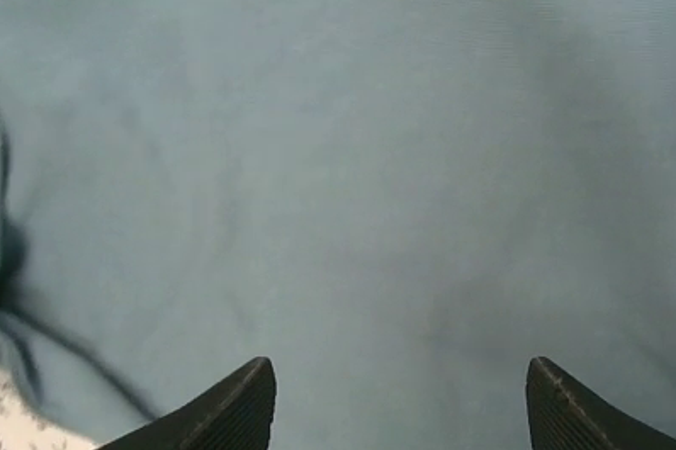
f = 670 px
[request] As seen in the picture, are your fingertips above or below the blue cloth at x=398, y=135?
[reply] In the picture, the fingertips are below the blue cloth at x=398, y=135.
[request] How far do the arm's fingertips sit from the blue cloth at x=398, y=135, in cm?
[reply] 9.0 centimeters from the fingertips.
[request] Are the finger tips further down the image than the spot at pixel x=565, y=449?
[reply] No.
